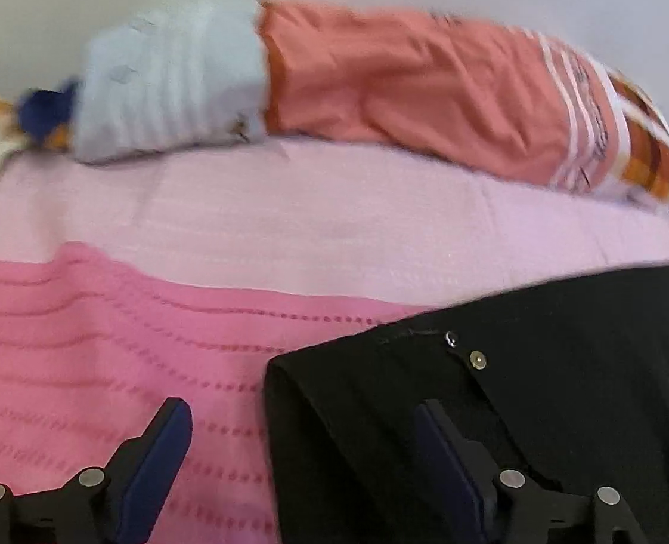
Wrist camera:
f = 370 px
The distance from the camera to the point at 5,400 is 12cm.
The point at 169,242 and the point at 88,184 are 9cm apart.
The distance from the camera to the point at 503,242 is 26cm.
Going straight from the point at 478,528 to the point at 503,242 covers 23cm.
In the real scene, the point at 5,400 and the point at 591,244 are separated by 45cm, point to point.
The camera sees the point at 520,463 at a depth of 13cm.
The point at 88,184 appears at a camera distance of 22cm.
